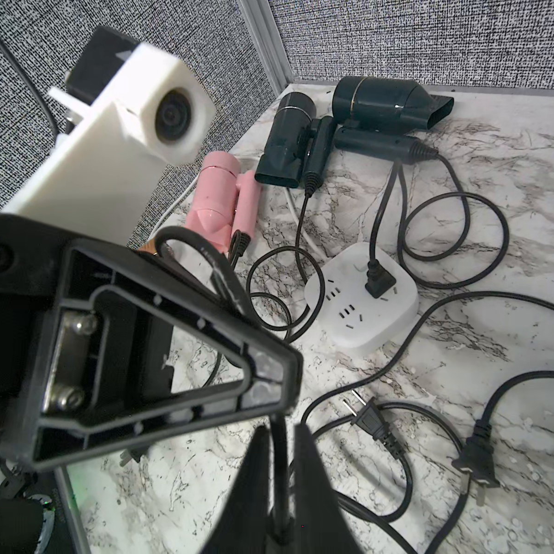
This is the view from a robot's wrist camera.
Q: If I slice the image with a vertical cut through the gripper, which piece, right or left, would contain the white power strip @ 359,320?
A: Right.
Q: If the plug @ 473,464 were turned to face the white power strip @ 359,320, would it be facing to the right or left in the photo?
A: Left.
Q: Is `depth(the pink blow dryer @ 221,216) - depth(the plug @ 473,464)` negative or positive?
A: Positive.
Q: To slide the plug @ 473,464 away from the centre of the photo, which side of it should I push, right or left?
A: Left.
Q: If the plug @ 473,464 were moved to exactly where the pink blow dryer @ 221,216 is, would it look smaller in the photo?
A: Yes.
